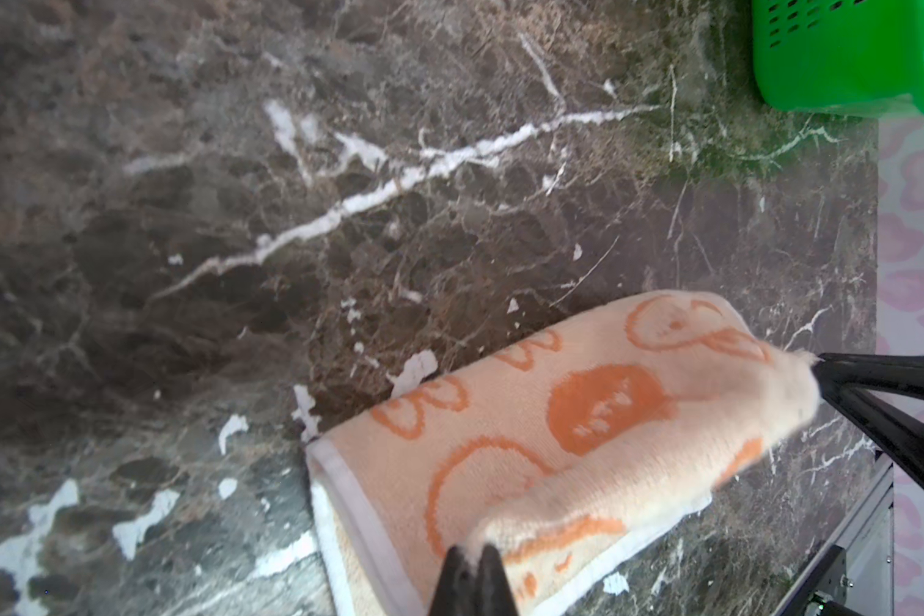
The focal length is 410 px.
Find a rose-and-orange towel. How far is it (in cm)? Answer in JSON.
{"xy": [495, 456], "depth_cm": 14.5}
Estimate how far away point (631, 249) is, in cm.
25.0
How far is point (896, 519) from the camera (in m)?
0.600
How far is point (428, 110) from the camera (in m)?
0.174
